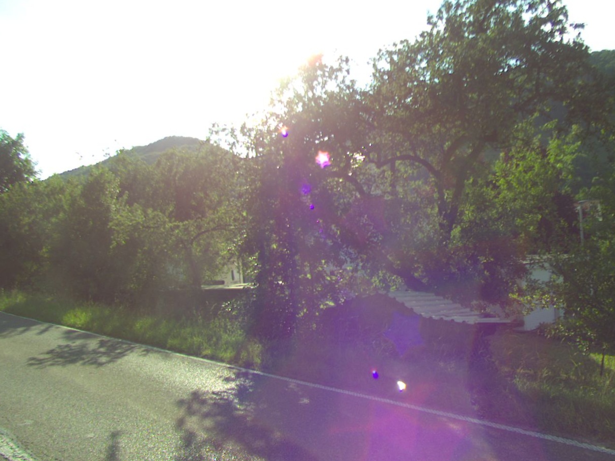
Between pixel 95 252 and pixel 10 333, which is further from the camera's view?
pixel 95 252

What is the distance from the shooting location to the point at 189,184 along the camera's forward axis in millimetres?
23398

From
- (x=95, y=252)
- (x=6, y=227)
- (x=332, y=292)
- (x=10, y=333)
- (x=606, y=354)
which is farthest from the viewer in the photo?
(x=6, y=227)

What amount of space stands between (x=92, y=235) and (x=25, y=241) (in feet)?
28.9

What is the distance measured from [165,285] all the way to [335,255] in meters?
6.50

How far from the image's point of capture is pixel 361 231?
880cm

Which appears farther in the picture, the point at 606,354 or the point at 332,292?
the point at 606,354

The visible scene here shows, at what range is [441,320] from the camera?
825cm

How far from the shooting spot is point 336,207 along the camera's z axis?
8915 millimetres

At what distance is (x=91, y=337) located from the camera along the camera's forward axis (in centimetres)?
965

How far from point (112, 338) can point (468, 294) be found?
280 inches

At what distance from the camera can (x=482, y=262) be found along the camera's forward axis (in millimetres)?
10769

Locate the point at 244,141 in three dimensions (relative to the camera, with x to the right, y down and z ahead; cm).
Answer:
(-158, -215, 1295)

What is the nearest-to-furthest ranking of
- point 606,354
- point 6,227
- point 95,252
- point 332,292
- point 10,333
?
1. point 332,292
2. point 10,333
3. point 606,354
4. point 95,252
5. point 6,227

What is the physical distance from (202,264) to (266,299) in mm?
3493

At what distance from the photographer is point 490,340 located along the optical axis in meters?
8.37

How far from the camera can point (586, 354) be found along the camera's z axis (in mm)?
12513

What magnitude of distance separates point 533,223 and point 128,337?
9.38 m

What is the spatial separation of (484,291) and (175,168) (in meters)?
15.8

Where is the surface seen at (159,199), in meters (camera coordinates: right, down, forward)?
(-6.54, -1.32, 22.94)

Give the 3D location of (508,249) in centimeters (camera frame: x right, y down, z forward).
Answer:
(443, 41, 1102)

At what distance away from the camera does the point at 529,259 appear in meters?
10.7

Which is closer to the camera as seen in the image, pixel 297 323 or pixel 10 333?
pixel 297 323
